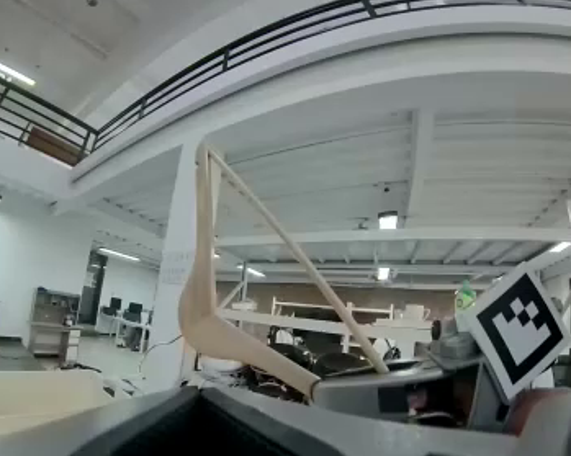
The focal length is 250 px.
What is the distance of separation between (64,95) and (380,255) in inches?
287.74

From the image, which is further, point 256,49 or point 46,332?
point 46,332

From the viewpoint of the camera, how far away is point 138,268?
5206 millimetres

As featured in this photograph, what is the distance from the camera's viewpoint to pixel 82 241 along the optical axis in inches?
145.71

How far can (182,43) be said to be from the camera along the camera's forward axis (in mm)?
3210

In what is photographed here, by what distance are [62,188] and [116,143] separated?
1395mm

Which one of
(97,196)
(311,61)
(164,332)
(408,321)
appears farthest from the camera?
(97,196)

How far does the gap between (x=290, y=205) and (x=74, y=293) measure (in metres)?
4.210

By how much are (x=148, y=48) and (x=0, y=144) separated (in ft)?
9.110

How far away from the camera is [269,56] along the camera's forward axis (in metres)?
1.610

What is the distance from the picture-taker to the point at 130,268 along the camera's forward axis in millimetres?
5197

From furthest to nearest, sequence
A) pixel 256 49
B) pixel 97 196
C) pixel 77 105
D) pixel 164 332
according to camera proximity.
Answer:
pixel 77 105 > pixel 97 196 > pixel 256 49 > pixel 164 332

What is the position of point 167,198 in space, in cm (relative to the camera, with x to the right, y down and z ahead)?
(-162.8, -46.6, 324.6)

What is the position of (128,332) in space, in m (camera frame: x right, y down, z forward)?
(-3.780, 2.581, 4.866)

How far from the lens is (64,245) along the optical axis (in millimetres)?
3308

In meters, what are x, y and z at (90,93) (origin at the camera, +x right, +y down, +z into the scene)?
(-3.796, -3.106, 3.947)

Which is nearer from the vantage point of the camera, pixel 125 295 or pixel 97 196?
pixel 97 196

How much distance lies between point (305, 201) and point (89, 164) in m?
2.762

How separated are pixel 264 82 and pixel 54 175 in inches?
119.18

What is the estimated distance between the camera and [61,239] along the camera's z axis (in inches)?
128.32

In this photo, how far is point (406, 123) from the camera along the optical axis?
2.005 meters

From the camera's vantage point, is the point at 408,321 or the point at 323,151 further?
the point at 323,151

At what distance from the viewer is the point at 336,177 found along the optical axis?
9.151 feet
